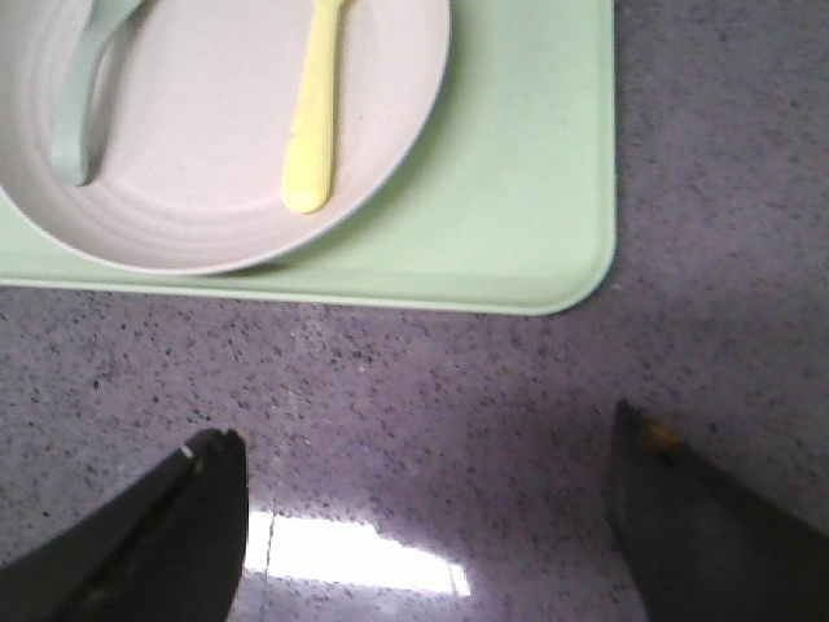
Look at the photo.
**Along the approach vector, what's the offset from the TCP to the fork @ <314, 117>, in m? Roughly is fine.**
0.21

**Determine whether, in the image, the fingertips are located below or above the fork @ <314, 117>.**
below

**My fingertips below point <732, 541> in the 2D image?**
no

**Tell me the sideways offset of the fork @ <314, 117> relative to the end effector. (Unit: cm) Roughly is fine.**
left 5

